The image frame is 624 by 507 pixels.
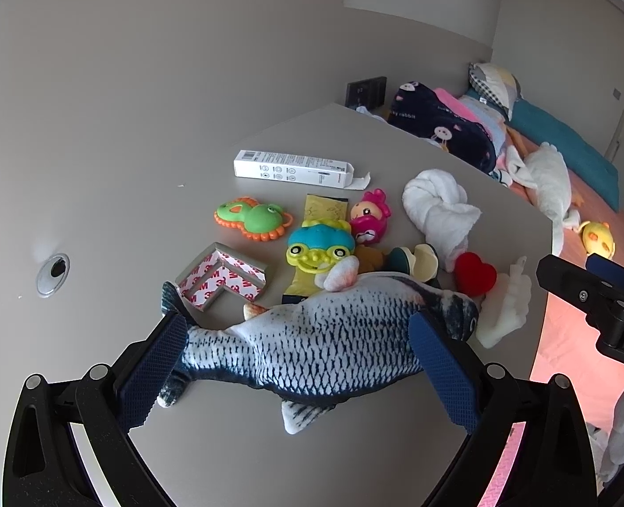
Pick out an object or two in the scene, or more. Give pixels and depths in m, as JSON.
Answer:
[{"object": "rolled white towel", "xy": [436, 210], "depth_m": 0.253}, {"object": "plush fish", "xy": [321, 338], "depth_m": 0.165}, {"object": "yellow wrapper", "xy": [325, 207], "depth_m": 0.287}, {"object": "L-shaped corner guard", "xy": [219, 280], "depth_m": 0.225}, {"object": "grey table", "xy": [255, 471], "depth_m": 0.143}, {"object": "white cardboard box", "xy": [290, 168], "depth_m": 0.316}]

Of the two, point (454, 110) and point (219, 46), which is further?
point (454, 110)

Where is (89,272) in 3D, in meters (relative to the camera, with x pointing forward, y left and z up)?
(0.229, 0.245, -0.023)

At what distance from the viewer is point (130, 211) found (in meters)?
0.289

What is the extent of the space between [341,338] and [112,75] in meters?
0.343

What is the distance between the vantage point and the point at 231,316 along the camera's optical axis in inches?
8.60

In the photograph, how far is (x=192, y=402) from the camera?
0.558 ft

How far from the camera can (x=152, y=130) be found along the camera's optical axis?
0.918 feet

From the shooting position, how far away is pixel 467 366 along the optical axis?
7.1cm

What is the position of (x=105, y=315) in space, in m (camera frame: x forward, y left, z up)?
(0.202, 0.196, -0.062)

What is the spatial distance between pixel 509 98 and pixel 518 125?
188 mm

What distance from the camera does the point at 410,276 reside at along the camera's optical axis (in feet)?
0.674

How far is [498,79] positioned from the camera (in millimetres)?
1182

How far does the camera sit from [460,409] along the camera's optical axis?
6.5 centimetres

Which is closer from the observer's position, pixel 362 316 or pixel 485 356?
pixel 362 316

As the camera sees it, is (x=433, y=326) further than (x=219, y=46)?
No

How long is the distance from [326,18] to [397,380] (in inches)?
20.99

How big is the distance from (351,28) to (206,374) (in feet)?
1.977
